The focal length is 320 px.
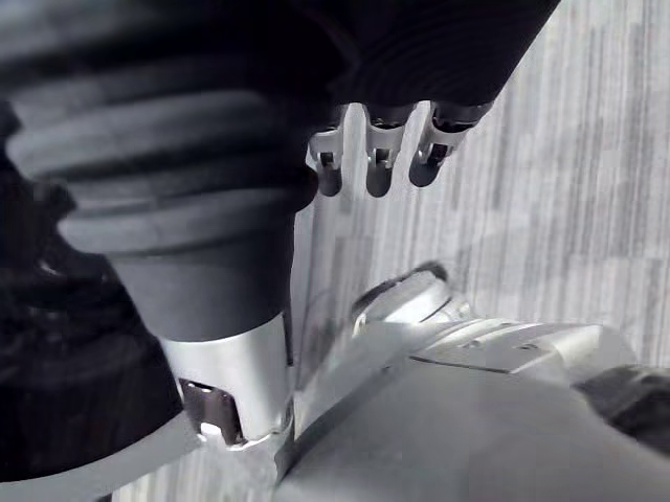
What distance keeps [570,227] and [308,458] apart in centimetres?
58.9

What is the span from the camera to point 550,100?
545 millimetres

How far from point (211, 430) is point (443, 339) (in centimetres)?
11.8

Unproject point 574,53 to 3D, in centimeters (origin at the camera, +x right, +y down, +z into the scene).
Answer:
(42.6, -36.1, 53.7)

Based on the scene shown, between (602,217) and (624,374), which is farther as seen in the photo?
(602,217)

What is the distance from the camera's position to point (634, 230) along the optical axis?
1.576ft

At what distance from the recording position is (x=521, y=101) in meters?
0.561

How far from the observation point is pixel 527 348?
13.7 cm

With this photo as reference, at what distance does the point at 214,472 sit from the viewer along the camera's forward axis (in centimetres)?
74.0

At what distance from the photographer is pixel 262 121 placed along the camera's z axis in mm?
48

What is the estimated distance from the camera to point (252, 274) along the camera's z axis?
2.20 inches

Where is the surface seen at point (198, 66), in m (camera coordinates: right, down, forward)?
(-0.017, -0.026, 0.041)

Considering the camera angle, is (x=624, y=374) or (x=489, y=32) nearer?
(x=489, y=32)

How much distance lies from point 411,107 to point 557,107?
59.8 cm

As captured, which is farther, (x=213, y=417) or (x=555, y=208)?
(x=555, y=208)

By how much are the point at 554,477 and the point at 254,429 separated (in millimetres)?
71

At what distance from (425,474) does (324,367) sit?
0.585 m

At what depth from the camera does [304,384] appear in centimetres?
65.5

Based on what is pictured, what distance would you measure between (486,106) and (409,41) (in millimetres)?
54

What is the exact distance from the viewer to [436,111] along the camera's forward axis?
0.394ft

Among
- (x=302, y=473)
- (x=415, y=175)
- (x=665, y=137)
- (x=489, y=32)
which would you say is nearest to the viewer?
(x=489, y=32)

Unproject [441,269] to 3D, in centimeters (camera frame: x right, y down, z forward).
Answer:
(20.8, 1.2, 57.8)

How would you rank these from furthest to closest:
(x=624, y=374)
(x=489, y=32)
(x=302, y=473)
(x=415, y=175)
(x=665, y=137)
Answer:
(x=665, y=137), (x=415, y=175), (x=624, y=374), (x=302, y=473), (x=489, y=32)
